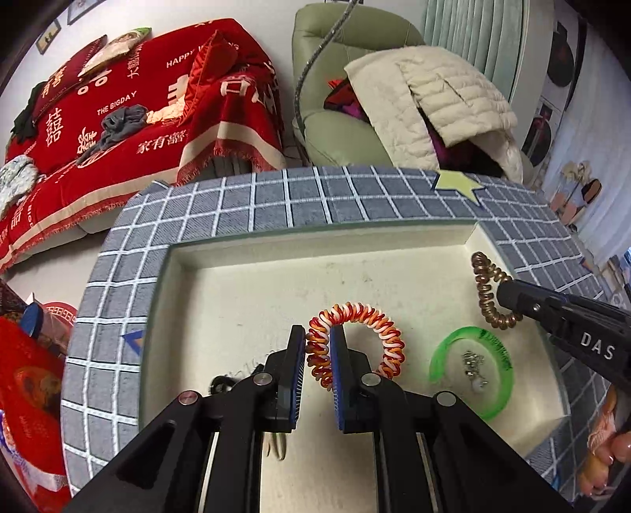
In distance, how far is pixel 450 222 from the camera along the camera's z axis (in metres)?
0.20

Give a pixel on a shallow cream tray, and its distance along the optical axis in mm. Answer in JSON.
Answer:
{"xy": [244, 284], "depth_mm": 189}

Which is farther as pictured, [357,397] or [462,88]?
[462,88]

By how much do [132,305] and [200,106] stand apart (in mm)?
671

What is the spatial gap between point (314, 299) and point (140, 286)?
0.16m

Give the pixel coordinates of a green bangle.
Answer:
[493,367]

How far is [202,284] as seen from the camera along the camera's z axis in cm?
18.7

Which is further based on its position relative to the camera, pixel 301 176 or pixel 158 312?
pixel 301 176

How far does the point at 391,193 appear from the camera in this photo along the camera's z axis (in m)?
0.28

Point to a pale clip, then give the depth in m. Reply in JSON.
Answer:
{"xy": [279, 445], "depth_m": 0.117}

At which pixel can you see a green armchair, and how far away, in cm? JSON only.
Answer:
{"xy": [334, 130], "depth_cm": 54.6}

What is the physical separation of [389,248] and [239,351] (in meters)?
0.15

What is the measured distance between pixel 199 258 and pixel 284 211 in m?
0.10

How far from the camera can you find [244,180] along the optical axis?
0.924ft

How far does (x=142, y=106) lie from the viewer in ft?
2.54

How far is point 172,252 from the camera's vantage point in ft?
0.56

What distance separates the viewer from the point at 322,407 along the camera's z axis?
134 mm

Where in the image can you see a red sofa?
[119, 118]

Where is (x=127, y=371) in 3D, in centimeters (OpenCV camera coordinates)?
(-14.9, 7.9, 13.5)

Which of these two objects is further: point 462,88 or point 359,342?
point 462,88

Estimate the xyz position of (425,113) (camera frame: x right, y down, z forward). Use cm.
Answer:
(25.2, -37.0, 44.7)

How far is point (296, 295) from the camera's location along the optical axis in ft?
0.61
